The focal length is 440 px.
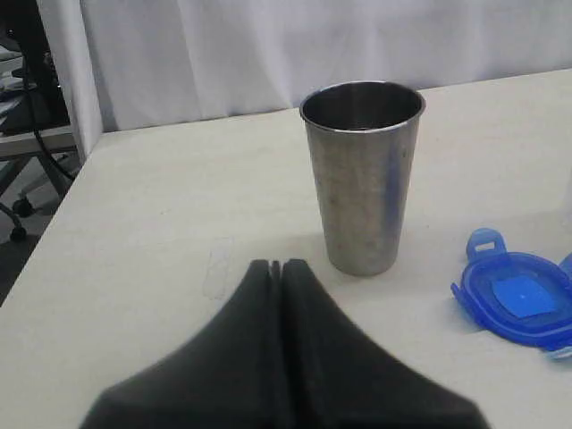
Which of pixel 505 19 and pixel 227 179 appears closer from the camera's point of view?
pixel 227 179

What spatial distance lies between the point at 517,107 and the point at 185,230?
1.508 feet

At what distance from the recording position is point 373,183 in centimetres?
31.0

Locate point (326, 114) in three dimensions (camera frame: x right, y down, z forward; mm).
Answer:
(35, -65, 360)

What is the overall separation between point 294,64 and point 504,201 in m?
0.366

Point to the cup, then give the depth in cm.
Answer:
(362, 174), 30.4 cm

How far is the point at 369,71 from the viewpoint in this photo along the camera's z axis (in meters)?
0.679

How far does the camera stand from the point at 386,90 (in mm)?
343

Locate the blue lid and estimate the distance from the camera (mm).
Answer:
[518, 298], 333 mm

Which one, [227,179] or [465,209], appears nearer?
[465,209]

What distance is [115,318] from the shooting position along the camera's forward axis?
37.4 cm

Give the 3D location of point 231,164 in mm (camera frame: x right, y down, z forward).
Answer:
(-69, -39, 570)

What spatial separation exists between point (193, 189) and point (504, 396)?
37.9 cm

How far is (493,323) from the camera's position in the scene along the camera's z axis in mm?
317

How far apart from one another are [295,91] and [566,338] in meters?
0.495

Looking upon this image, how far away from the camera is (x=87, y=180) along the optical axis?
1.934 feet

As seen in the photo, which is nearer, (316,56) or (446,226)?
(446,226)

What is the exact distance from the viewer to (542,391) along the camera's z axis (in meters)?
0.274

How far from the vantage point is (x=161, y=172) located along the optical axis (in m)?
0.580
